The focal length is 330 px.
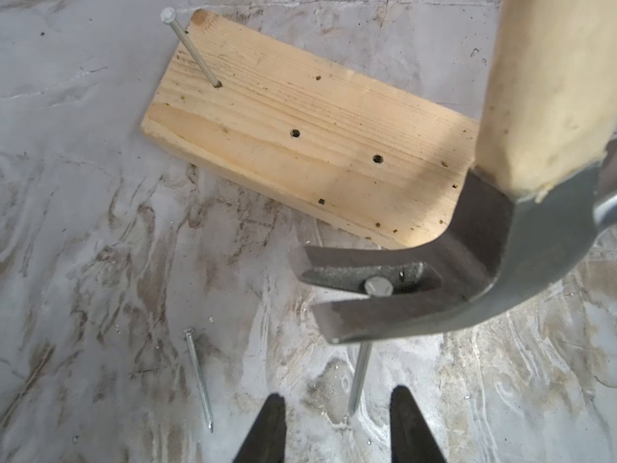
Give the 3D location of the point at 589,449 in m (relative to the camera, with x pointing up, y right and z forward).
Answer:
(-0.122, 0.169, 0.194)

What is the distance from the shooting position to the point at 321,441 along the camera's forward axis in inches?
7.95

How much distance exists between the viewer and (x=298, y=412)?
20.5 cm

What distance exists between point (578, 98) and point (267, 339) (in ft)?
0.61

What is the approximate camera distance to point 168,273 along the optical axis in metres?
0.22

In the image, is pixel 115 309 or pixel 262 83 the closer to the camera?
pixel 262 83

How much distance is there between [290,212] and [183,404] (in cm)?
12.7

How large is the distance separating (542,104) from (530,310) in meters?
0.18

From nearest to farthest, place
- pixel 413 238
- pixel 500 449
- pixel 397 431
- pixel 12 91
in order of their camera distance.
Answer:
pixel 397 431 → pixel 413 238 → pixel 500 449 → pixel 12 91

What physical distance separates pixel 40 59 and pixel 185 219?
0.491 feet

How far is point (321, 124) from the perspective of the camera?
0.600 feet

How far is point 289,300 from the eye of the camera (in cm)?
21.2

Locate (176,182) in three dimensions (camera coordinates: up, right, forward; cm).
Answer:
(3.0, -8.6, 22.4)

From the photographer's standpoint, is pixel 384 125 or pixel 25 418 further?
pixel 25 418

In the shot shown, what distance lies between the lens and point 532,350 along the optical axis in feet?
0.66

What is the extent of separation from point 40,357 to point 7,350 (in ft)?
0.07

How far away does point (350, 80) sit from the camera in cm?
18.5

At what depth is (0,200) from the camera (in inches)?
9.00

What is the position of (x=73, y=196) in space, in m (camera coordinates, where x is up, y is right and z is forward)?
(0.022, -0.153, 0.226)

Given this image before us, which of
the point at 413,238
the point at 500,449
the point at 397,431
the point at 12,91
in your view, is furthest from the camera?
the point at 12,91

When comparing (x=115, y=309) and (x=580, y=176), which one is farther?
(x=115, y=309)

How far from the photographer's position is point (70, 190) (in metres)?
0.23

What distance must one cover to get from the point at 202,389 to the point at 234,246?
0.08 m
